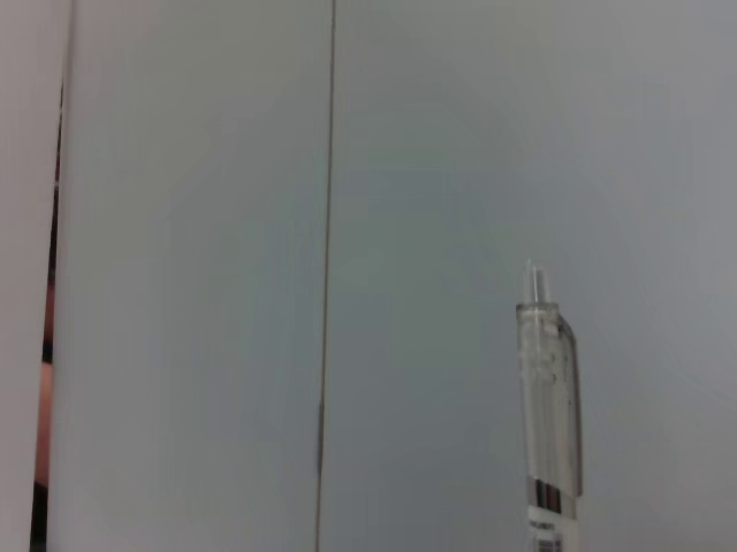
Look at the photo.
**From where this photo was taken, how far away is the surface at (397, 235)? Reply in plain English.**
The distance from the camera to the surface at (397, 235) is 0.453m.

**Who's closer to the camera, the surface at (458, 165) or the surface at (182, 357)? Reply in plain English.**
Between the surface at (458, 165) and the surface at (182, 357), the one that comes first in depth is the surface at (458, 165).

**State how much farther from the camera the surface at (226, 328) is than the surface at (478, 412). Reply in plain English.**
Seen from the camera, the surface at (226, 328) lies further off than the surface at (478, 412) by about 0.157m.

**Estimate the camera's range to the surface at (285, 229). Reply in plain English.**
The distance between the lens and the surface at (285, 229) is 0.524m.

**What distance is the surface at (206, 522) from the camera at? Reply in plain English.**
The range from the camera to the surface at (206, 522) is 0.570m.

